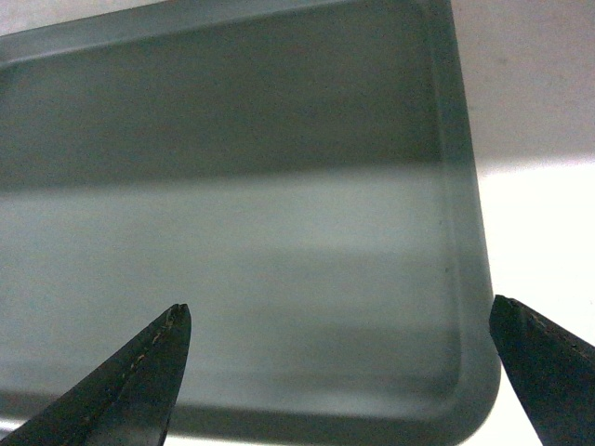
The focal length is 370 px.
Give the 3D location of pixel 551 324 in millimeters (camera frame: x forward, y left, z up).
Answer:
(88, -59, -23)

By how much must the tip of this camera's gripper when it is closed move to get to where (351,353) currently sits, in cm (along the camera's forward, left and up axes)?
(4.4, -1.0, -2.5)

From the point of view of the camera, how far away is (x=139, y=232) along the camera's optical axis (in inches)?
7.54

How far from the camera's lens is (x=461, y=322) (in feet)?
0.458

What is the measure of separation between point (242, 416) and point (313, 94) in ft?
0.521

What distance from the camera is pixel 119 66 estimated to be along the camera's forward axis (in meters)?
0.247

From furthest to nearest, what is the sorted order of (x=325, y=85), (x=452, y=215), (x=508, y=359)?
(x=325, y=85)
(x=452, y=215)
(x=508, y=359)

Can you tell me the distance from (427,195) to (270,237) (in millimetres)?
72

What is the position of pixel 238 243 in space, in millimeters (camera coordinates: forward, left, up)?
(175, 30, -7)

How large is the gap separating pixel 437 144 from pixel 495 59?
5.7cm

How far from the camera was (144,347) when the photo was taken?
7.9cm

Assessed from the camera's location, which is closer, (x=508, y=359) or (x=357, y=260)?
(x=508, y=359)

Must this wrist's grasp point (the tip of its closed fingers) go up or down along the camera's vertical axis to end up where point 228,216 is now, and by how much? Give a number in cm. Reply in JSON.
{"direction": "up", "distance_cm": 3.0}

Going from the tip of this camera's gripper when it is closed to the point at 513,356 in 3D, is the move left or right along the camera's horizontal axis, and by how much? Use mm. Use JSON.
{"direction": "right", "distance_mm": 42}

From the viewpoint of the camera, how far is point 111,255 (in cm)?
19.1

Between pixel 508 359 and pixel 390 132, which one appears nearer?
pixel 508 359

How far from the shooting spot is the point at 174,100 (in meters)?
0.223

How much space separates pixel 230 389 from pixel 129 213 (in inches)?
4.25

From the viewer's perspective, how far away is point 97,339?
17.6cm

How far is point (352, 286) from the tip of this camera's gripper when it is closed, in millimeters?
54

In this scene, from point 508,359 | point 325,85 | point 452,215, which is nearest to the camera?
point 508,359

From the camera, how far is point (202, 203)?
7.41 inches

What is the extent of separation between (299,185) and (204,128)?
0.233 feet

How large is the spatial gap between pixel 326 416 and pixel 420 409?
1.34 inches

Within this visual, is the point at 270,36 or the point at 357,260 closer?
the point at 357,260

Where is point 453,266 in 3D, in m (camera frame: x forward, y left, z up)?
(0.148, -0.060, -0.015)

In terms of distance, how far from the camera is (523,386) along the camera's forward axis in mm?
87
